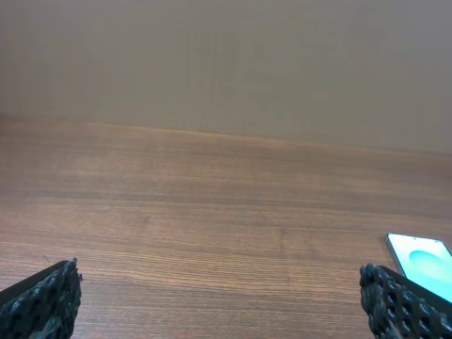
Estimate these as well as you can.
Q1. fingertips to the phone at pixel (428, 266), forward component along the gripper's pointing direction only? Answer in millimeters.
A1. 187 mm

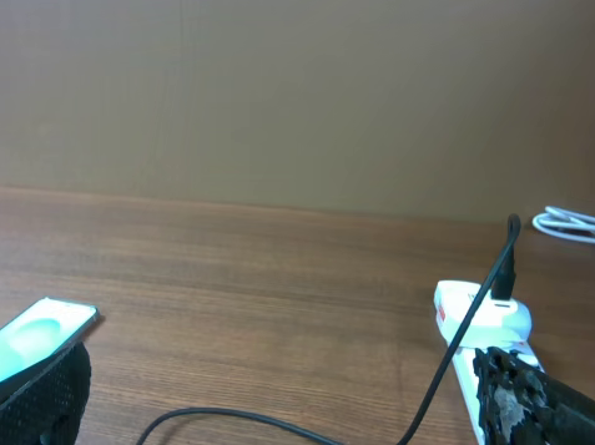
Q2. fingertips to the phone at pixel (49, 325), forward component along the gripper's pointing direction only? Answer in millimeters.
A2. 216 mm

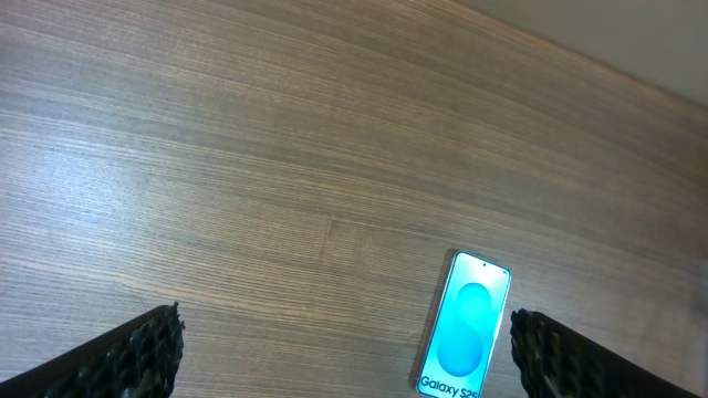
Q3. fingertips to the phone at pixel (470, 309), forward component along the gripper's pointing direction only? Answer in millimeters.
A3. 210 mm

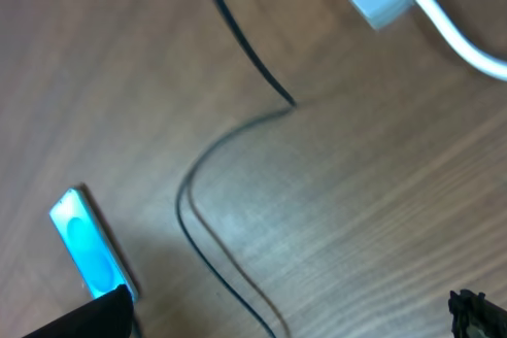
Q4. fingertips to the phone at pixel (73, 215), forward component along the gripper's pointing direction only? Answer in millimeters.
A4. 254 mm

